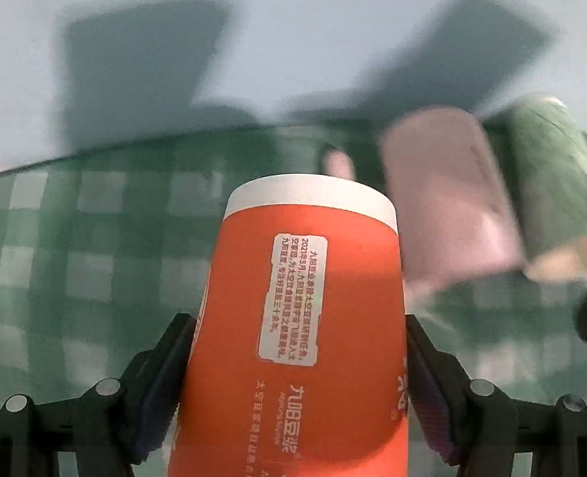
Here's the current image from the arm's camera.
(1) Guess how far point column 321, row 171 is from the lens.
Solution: Roughly 25.0cm.
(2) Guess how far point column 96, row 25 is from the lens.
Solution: Roughly 12.0cm.
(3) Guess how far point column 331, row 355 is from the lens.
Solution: Roughly 7.9cm.
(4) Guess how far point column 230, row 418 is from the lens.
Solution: Roughly 7.3cm.
